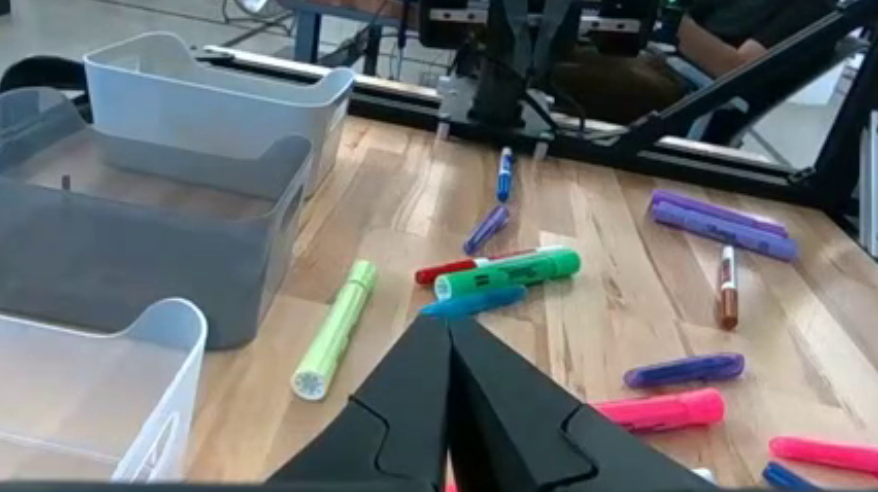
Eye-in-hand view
fingertip move to the yellow highlighter: Left by 48 millimeters, down by 114 millimeters, forward by 188 millimeters
the orange marker seen at 726,305 along-axis distance ahead of gripper: 325 millimeters
the blue marker seen at 771,474 alignment move from the gripper axis: Right by 175 millimeters, down by 166 millimeters
